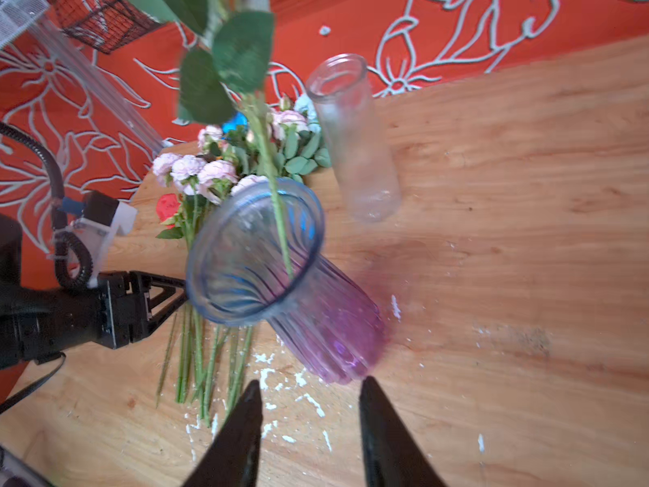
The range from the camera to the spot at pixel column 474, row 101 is 465 mm.
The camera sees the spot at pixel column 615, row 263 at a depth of 291 mm.
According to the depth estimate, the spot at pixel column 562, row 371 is 265 mm from the camera.
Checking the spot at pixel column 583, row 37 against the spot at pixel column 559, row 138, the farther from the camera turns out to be the spot at pixel column 583, row 37.
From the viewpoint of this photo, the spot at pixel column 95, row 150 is 698 mm away.
